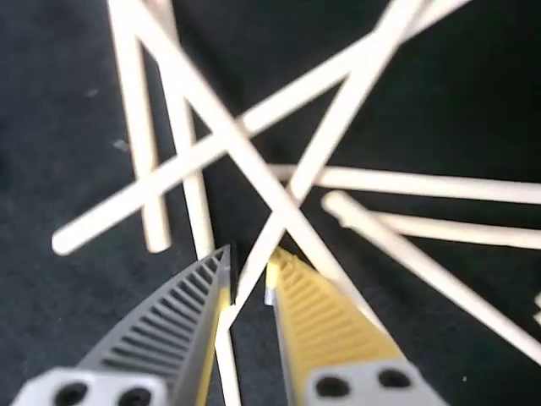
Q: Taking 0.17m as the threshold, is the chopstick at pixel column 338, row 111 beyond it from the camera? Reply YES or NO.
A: NO
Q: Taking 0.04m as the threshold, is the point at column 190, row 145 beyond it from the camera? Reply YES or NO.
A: YES
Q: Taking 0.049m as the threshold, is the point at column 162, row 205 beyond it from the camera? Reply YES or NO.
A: YES
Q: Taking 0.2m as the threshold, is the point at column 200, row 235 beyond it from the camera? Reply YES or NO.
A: NO
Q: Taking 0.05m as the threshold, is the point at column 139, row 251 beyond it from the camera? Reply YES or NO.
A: YES
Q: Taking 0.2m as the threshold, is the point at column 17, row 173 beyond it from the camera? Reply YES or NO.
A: NO
